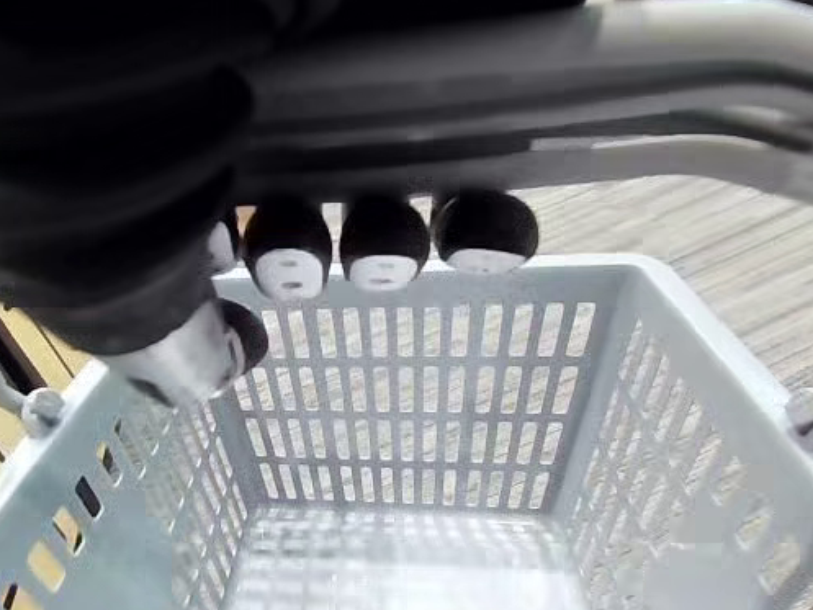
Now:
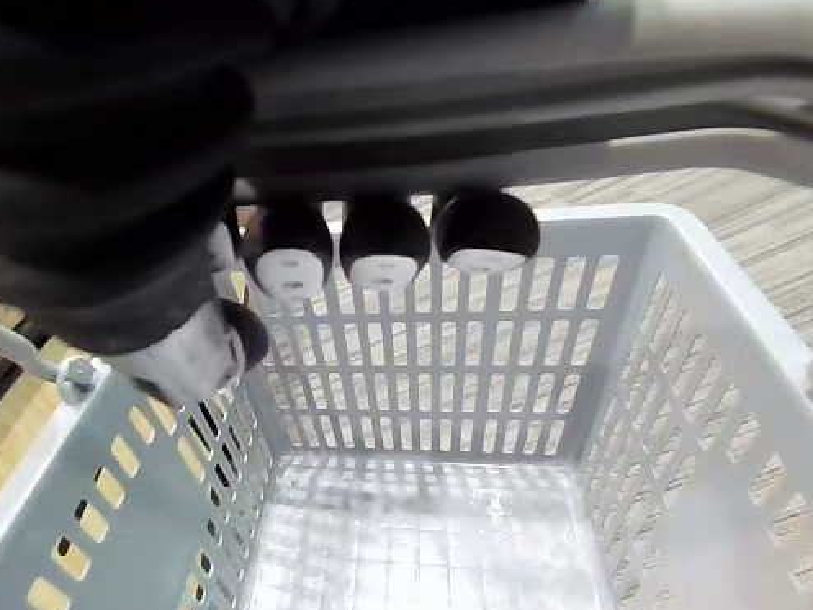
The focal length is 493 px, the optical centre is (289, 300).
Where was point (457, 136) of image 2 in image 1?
on the gripper
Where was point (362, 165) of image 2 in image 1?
on the gripper
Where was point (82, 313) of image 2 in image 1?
on the gripper
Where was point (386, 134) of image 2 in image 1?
on the gripper
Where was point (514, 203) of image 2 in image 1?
on the gripper
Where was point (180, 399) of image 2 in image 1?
on the gripper
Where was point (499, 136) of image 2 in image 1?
on the gripper
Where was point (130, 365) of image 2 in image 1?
on the gripper
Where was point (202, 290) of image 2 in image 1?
on the gripper
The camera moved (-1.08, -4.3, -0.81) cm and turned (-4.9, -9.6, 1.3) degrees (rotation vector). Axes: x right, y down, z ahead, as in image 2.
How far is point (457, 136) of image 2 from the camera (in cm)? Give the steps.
Match in image 1: it moves with the camera, so can't triangulate
Depth by eye ≈ 7.0 cm
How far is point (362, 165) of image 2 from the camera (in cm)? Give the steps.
Match in image 1: it moves with the camera, so can't triangulate
Depth by eye ≈ 7.8 cm
